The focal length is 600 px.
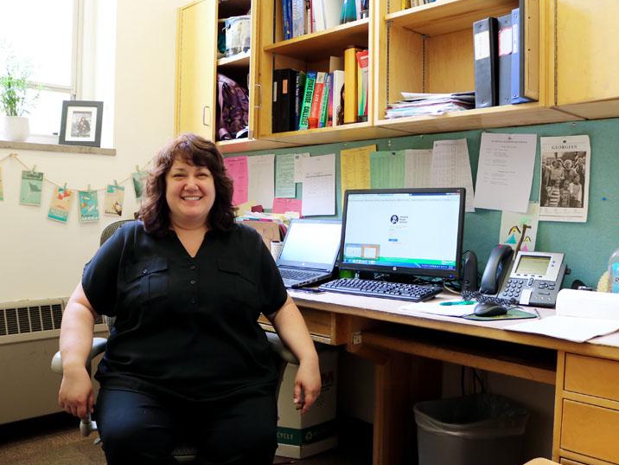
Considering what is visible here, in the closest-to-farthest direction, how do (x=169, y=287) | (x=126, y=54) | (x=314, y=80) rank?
(x=169, y=287), (x=314, y=80), (x=126, y=54)

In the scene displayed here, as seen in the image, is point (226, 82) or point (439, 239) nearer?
point (439, 239)

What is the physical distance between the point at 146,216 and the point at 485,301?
0.96 meters

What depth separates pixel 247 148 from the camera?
2888 mm

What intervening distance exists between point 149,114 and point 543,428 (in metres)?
2.25

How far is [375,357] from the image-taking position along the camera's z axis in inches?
78.8

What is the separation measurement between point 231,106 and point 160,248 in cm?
130

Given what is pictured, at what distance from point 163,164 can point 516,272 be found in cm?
111

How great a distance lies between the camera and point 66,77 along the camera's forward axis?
2.99 metres

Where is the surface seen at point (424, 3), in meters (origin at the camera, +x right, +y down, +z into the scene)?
(0.38, -0.76, 1.98)

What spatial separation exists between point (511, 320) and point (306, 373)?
21.3 inches

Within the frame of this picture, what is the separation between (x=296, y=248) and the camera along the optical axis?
8.08ft

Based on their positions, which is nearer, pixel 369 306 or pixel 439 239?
pixel 369 306

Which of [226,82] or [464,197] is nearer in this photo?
[464,197]

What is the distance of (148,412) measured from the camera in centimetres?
141

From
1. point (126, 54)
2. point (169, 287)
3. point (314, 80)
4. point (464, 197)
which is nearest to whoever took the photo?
point (169, 287)

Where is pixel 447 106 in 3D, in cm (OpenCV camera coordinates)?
(43, -39, 187)

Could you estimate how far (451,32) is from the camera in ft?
7.13

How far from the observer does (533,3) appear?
1653 millimetres

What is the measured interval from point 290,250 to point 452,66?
95 cm

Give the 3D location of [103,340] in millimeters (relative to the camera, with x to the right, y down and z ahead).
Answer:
(-566, 296, 1644)

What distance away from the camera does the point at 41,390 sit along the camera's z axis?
2575mm

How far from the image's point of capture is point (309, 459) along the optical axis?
2386 millimetres
